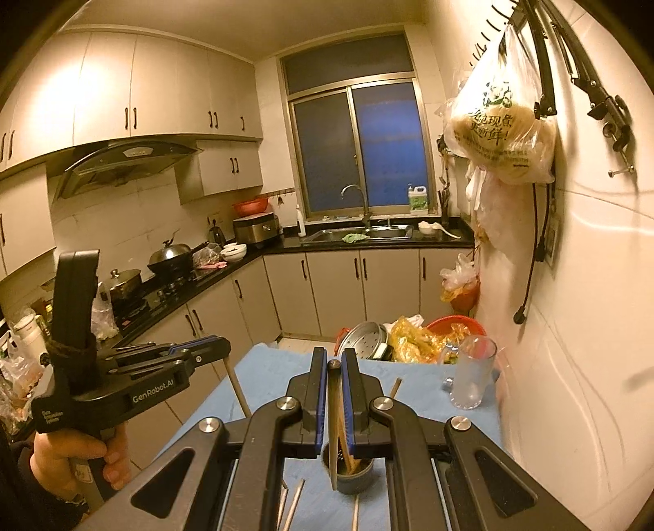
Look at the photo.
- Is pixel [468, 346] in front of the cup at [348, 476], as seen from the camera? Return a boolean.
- false
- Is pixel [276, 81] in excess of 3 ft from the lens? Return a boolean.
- true
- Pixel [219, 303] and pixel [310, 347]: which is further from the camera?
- pixel [310, 347]
